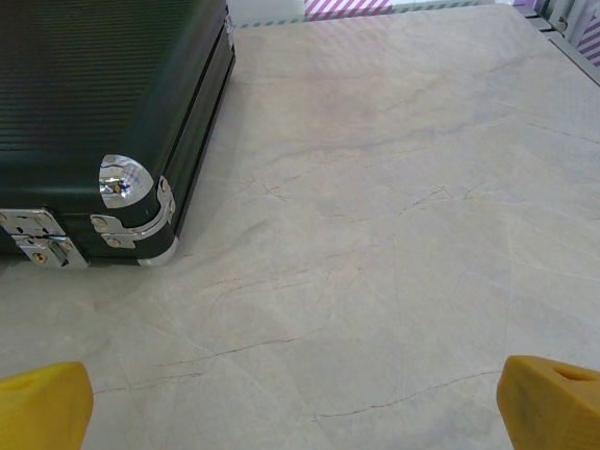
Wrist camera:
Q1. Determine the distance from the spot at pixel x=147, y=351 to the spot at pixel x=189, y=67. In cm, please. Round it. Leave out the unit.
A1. 15

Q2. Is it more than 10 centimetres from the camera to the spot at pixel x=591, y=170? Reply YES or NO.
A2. YES

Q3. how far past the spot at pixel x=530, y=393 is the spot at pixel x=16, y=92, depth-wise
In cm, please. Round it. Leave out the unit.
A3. 11

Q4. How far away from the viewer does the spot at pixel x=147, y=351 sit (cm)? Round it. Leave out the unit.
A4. 18

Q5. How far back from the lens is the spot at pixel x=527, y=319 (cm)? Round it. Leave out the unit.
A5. 18

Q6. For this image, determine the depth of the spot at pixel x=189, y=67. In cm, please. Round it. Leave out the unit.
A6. 22

